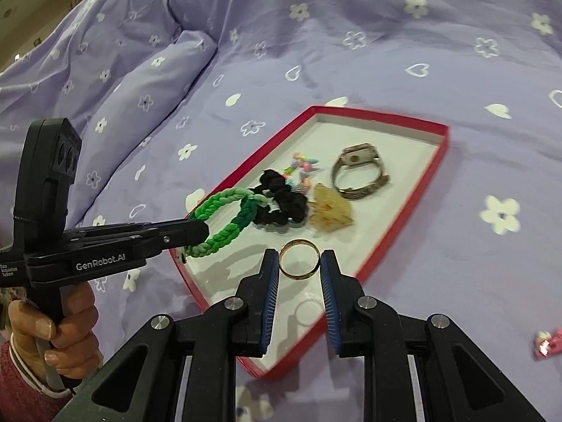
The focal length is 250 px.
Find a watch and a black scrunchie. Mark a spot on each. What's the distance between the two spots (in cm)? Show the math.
Watch: at (357, 155), depth ≈ 26.4 cm
Black scrunchie: at (292, 204), depth ≈ 24.4 cm
Gap across the image ≈ 8.8 cm
Depth gap = 26.4 − 24.4 = 2.0 cm
Straight-line distance = √(gap across the image² + depth gap²) = √(8.8² + 2.0²) = 9.0 cm
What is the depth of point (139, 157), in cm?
51.3
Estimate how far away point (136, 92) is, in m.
0.523
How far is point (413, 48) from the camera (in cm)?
33.3
